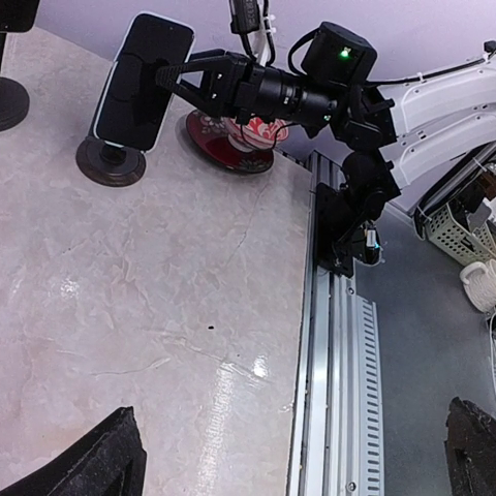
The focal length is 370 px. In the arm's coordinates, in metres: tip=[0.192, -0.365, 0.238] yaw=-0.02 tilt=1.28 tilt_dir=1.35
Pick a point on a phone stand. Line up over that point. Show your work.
Phone stand: pixel (110, 165)
Spot straight below the gripper: (140, 482)
Error right in the picture: about -0.121 m
Error up in the picture: about 0.324 m
Picture right, in the arm's axes = (cos(yaw), sin(yaw)) = (cos(-0.02), sin(-0.02)) = (1.000, -0.020)
Picture up, in the arm's axes = (-sin(yaw), cos(yaw)) = (0.020, 1.000)
Move = error right * picture right + error up * picture up = -0.121 * (1.000, -0.020) + 0.324 * (0.020, 1.000) = (-0.115, 0.326) m
Goal = tip + move = (0.192, -0.365) + (-0.115, 0.326) = (0.077, -0.039) m
Distance to move = sqrt((-0.115)^2 + 0.326^2) = 0.346 m
Lined up before moving (within 0.02 m)? 0.346 >= 0.02, so no
